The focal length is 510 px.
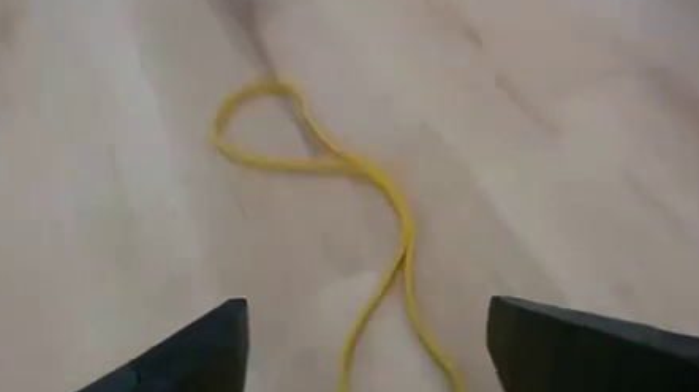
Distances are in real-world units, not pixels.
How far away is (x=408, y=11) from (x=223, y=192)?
0.378 feet

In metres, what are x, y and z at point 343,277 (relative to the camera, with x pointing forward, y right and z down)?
(0.150, -0.002, 0.024)

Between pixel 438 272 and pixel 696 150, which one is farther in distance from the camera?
pixel 696 150

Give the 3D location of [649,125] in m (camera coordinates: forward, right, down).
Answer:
(0.179, 0.100, -0.023)

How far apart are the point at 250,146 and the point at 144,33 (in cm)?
8.9

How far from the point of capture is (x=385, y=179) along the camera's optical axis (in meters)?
0.170

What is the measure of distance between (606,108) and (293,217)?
0.115 m

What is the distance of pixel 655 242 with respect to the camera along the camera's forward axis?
0.499 ft

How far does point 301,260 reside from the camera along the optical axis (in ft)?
0.505

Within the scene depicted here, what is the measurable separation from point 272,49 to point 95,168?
0.280 ft

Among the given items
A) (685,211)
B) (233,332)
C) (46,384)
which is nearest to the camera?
(233,332)

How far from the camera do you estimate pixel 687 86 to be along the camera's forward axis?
0.619ft

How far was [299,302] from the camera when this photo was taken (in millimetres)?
145

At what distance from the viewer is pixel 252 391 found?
0.131 m

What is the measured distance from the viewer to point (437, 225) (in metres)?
0.159

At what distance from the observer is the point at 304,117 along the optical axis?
190mm

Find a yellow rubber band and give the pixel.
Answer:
(407, 237)

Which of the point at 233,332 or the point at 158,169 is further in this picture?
the point at 158,169
